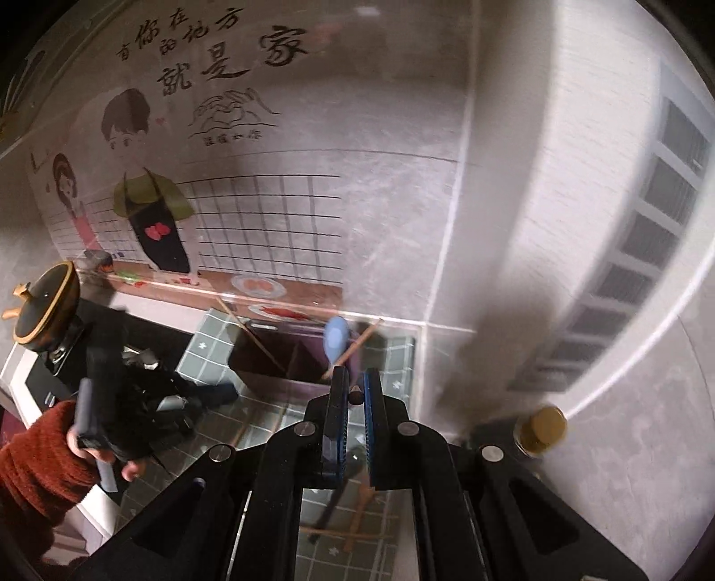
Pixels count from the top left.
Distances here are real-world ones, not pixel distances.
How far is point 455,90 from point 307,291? Somewhere around 15.2 in.
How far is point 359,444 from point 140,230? Somewhere around 23.8 in.
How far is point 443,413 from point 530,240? Somewhere around 9.2 in.
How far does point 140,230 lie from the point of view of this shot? 17.4 in or so.
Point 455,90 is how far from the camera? About 8.2 in from the camera.
